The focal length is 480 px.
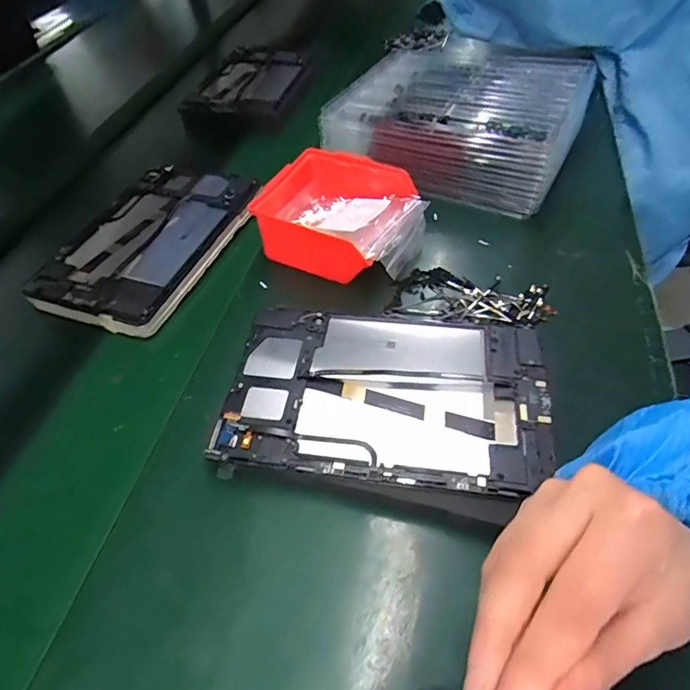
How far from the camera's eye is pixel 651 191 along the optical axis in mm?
782

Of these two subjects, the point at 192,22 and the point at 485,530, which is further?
the point at 192,22

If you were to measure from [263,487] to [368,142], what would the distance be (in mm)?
410

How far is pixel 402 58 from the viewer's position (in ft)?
2.088

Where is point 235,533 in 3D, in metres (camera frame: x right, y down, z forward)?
(-0.078, 0.135, 0.342)

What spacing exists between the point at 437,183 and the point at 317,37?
0.620 meters

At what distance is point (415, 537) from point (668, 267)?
2.759 feet

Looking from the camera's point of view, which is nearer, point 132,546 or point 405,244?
point 132,546

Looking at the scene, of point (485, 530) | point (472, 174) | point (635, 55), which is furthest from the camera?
point (635, 55)

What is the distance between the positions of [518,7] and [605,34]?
117 mm

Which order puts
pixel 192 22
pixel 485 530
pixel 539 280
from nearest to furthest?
pixel 485 530 → pixel 539 280 → pixel 192 22

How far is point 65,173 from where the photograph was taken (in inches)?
41.26

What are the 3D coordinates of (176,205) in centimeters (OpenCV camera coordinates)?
(-19.4, -16.0, 55.0)

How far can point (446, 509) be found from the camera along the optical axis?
0.314 metres

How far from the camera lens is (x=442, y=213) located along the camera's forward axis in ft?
1.763

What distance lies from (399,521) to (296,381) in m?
0.130

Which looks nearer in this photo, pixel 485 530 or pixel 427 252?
pixel 485 530

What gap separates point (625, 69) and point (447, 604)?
28.55 inches

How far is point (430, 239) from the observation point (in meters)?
0.496

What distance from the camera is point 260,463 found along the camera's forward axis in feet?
1.107

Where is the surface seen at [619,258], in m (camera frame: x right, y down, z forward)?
(0.276, -0.088, 0.482)

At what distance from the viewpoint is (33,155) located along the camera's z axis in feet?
3.302

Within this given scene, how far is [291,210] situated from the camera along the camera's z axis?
530mm
